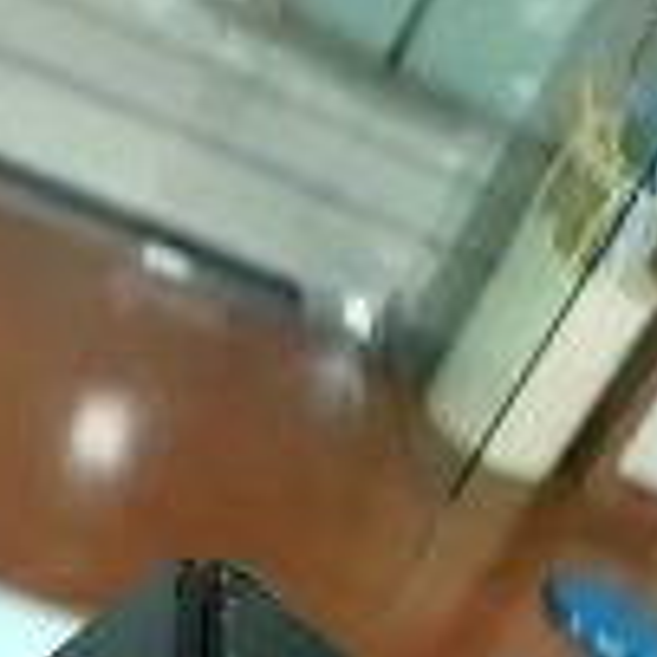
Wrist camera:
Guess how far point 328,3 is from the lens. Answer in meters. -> Roughly 2.848 meters.
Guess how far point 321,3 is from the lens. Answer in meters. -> Roughly 2.847 meters.
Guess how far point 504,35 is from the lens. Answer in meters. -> Roughly 2.918 meters.
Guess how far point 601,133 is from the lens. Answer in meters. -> Roughly 2.948 meters.
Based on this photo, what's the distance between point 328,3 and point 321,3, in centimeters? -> roughly 1.2 centimeters
